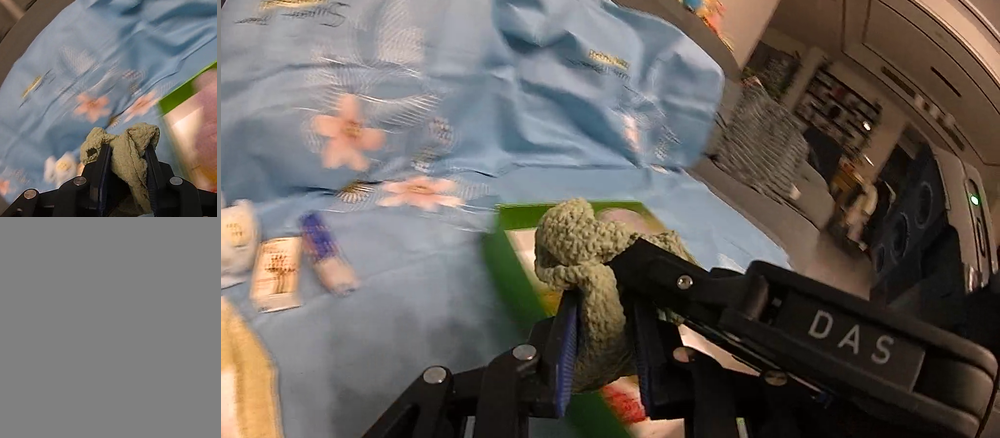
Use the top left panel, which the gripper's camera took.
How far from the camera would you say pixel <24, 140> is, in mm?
532 mm
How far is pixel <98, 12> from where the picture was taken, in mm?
406 mm
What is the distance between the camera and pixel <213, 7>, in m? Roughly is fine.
0.35 m
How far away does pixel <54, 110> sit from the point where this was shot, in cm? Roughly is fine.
47 cm
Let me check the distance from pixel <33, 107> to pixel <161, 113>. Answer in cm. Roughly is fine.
39 cm
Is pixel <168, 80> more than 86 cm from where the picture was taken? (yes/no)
no
